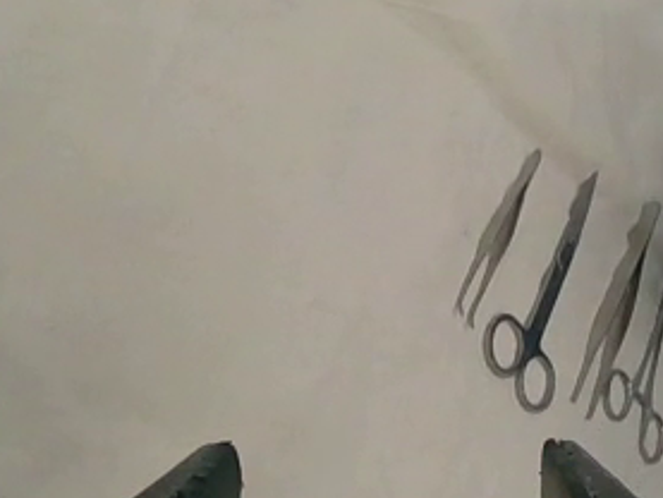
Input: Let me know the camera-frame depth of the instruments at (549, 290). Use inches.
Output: 17.1 inches
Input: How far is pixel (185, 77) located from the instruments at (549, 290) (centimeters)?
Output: 21.0 centimeters
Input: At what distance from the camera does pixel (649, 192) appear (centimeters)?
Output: 51.7 centimeters
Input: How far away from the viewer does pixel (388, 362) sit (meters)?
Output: 0.349 meters
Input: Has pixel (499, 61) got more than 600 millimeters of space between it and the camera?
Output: no
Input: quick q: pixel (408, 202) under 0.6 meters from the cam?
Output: yes
